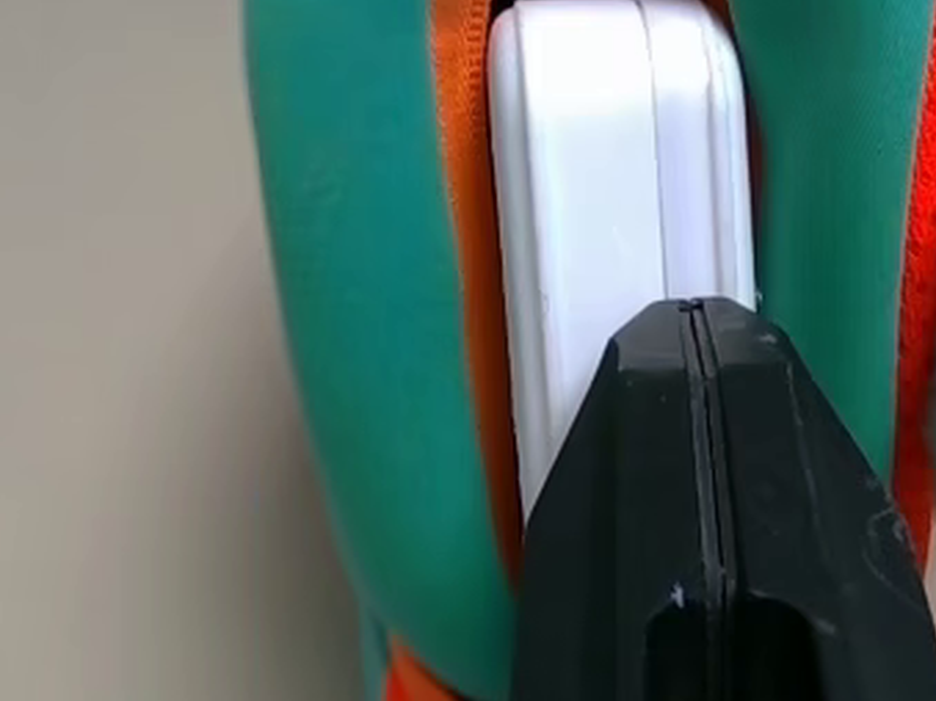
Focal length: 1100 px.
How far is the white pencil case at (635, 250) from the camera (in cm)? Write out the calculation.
Physical span ≈ 2.8 cm
Endpoints: (503, 261), (751, 242)
Apparent span = sqrt((751 - 503)^2 + (261 - 242)^2) = 249 px
Depth = focal length * physical span / apparent span = 1100 * 2.8 / 249 = 12.4 cm
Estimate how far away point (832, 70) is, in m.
0.123
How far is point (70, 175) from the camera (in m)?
0.423
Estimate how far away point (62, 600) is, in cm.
27.8
